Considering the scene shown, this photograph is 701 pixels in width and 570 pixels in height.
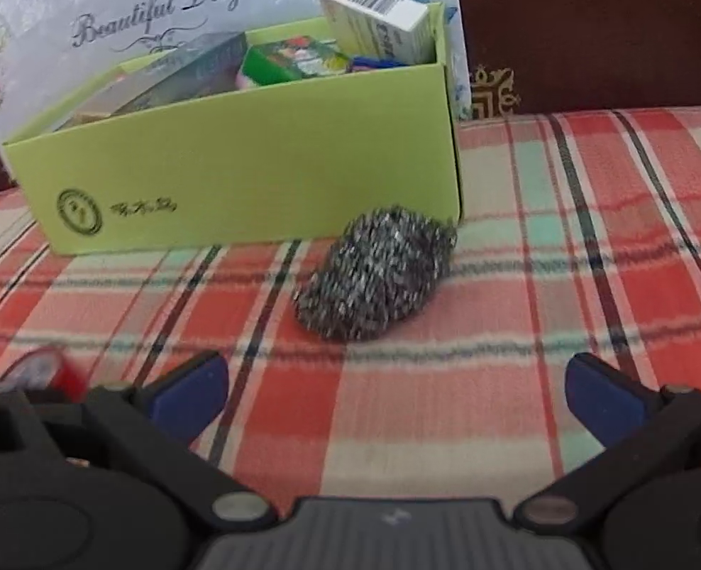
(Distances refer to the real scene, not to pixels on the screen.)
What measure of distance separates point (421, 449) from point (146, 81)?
25.9cm

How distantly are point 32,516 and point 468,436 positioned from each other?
151 millimetres

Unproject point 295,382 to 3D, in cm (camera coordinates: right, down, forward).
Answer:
(-2.3, 4.0, 21.3)

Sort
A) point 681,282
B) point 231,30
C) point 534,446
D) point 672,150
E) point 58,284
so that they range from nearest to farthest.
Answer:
point 534,446 → point 681,282 → point 672,150 → point 58,284 → point 231,30

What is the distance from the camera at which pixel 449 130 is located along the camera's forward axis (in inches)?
9.16

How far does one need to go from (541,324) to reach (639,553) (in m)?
0.17

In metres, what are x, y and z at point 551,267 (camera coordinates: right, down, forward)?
(0.094, -0.007, 0.235)

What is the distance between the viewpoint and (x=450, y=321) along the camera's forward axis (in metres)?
0.22

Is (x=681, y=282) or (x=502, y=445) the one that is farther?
(x=681, y=282)

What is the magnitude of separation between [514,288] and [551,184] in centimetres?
8.9

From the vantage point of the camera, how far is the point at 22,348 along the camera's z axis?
0.26 metres

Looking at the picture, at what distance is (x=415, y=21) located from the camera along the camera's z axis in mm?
245

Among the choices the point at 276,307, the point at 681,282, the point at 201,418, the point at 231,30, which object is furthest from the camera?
the point at 231,30

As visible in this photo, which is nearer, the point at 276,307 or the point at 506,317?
the point at 506,317

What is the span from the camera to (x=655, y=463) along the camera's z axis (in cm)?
6.4

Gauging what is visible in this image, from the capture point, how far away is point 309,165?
25.5 centimetres

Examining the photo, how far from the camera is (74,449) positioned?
0.08 meters

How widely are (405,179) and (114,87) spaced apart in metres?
0.20

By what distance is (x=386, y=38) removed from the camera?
26.5cm

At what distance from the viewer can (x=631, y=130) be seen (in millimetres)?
308

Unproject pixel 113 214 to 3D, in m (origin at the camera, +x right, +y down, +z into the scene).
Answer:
(-0.145, -0.040, 0.299)

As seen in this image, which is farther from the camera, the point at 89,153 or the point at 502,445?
the point at 89,153

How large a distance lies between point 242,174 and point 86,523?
0.23 meters
